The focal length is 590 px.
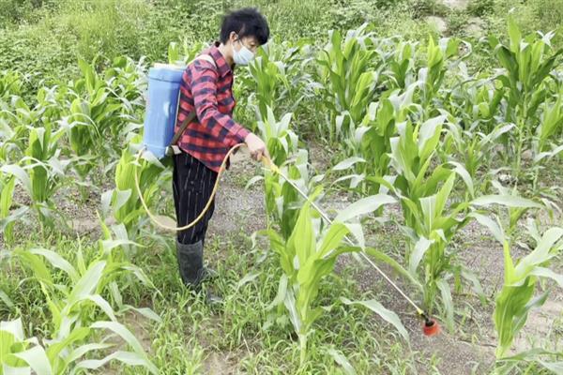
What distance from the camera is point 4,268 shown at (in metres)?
3.25

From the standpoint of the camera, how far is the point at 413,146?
2906 mm

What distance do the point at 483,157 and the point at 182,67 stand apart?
7.74 feet

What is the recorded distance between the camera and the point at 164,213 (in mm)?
3898

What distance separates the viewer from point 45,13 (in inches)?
359

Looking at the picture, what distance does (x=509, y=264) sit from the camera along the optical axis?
2184mm

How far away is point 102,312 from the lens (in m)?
2.79

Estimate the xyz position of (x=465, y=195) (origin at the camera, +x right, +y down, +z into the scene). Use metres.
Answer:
(1.22, 0.05, 3.88)

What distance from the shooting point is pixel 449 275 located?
10.3ft

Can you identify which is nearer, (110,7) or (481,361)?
(481,361)

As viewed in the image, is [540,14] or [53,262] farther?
[540,14]

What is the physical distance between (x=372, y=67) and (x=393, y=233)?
2265 mm

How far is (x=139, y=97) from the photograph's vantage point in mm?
4809

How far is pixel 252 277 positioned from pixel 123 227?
2.23 feet

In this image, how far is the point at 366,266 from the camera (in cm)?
326

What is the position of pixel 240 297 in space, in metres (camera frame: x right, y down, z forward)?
(-0.20, 0.55, 2.95)

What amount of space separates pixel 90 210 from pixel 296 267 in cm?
214

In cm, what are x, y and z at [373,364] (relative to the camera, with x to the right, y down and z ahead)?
(40, 77, 255)

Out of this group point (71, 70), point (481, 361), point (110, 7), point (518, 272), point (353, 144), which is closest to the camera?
point (518, 272)

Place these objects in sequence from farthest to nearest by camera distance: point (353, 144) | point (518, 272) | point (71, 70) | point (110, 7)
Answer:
point (110, 7) > point (71, 70) > point (353, 144) > point (518, 272)

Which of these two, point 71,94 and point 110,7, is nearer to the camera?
point 71,94

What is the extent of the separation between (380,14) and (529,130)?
16.9 feet

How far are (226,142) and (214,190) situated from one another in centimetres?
28
